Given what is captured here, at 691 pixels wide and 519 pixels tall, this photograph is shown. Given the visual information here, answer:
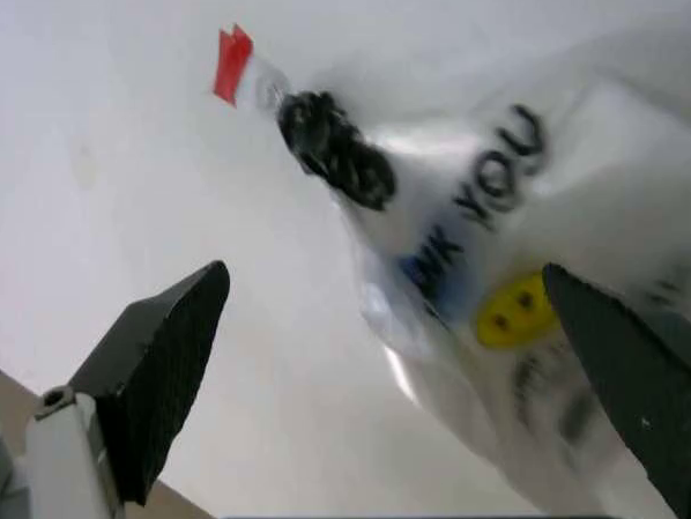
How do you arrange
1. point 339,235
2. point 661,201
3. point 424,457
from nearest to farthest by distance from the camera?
point 661,201 < point 339,235 < point 424,457

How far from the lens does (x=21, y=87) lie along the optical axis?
0.453 metres

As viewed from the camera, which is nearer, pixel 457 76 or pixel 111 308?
pixel 457 76

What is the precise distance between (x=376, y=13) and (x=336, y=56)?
4.2 centimetres

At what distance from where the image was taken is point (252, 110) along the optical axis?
368 millimetres

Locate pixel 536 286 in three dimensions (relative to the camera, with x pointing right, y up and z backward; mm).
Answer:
(155, -16, -303)

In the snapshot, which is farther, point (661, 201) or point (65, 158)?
point (65, 158)

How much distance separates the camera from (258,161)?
15.42 inches

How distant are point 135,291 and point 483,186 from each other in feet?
1.664

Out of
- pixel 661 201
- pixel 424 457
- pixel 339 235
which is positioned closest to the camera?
pixel 661 201

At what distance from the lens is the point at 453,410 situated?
33.3 centimetres

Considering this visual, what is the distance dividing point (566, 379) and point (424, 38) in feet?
0.845

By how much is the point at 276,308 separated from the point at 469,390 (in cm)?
24.9

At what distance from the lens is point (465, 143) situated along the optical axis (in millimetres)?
280

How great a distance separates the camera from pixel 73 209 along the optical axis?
20.42 inches

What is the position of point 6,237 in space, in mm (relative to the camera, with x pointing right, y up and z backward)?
(-556, 27, -606)

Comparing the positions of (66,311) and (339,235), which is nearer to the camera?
(339,235)

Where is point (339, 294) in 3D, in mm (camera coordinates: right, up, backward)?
(-8, -30, -435)

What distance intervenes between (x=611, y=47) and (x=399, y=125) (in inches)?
6.05

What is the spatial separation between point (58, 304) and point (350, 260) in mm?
561

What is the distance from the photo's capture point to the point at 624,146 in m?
0.235

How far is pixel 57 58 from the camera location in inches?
16.34

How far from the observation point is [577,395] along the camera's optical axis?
1.115 ft
